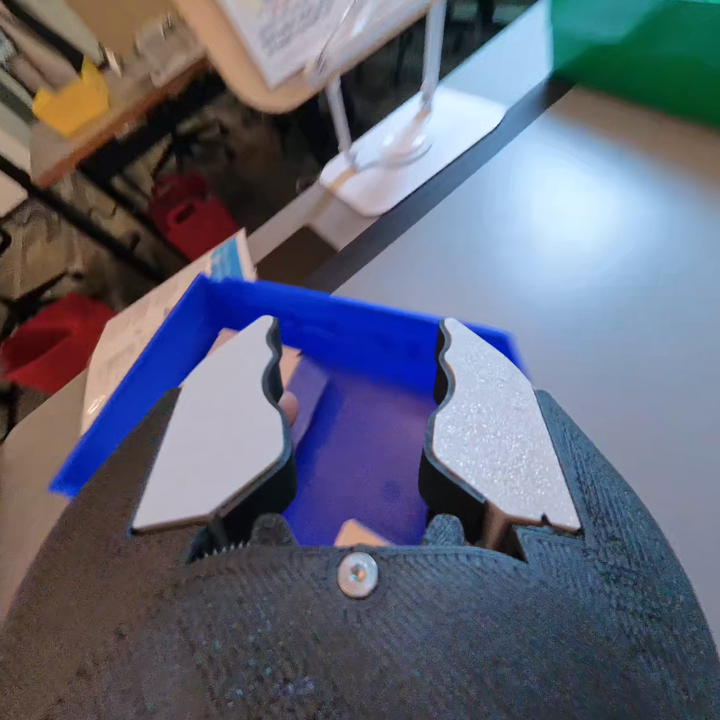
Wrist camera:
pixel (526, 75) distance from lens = 17.3 in
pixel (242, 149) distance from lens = 86.4 in
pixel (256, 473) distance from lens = 2.7 in
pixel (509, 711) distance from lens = 1.6 in
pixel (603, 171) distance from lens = 13.1 in
